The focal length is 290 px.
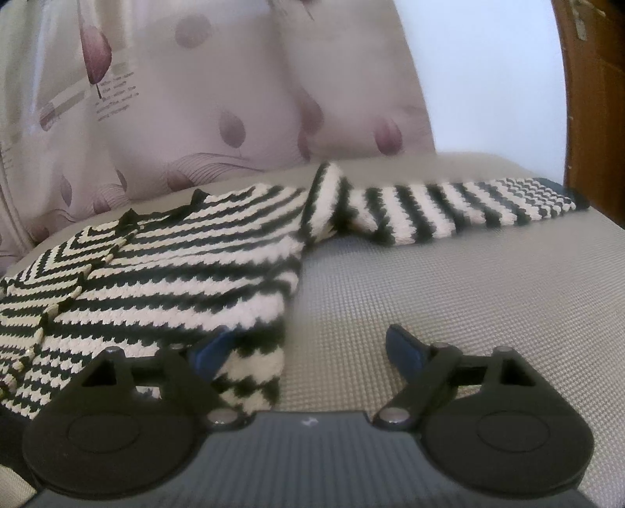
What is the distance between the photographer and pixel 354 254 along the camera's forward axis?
237 mm

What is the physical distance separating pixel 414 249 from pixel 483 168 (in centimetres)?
30.4

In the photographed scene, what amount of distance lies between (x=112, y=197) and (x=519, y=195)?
2.606 feet

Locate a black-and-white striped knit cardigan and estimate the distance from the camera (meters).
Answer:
(168,269), 0.244 meters

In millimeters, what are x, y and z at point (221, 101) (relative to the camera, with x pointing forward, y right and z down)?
(475, -179, -310)

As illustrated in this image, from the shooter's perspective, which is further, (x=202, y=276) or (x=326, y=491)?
(x=202, y=276)

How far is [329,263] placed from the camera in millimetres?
231

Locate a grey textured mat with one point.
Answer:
(449, 297)

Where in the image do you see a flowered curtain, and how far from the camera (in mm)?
(195, 97), 463 mm

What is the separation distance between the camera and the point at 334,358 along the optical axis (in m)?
0.153

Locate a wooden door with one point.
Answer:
[593, 97]

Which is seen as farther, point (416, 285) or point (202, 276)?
point (202, 276)

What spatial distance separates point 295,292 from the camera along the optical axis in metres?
0.207

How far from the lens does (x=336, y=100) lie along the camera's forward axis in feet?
1.491

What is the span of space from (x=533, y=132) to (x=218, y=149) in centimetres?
70.2

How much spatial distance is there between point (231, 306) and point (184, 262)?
94 millimetres

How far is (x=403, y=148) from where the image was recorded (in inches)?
20.47

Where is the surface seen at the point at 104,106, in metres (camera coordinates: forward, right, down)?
(0.398, -0.416, -0.312)

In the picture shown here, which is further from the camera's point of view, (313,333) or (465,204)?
(465,204)

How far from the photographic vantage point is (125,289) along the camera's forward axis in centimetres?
23.1

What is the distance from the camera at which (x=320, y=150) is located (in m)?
0.519
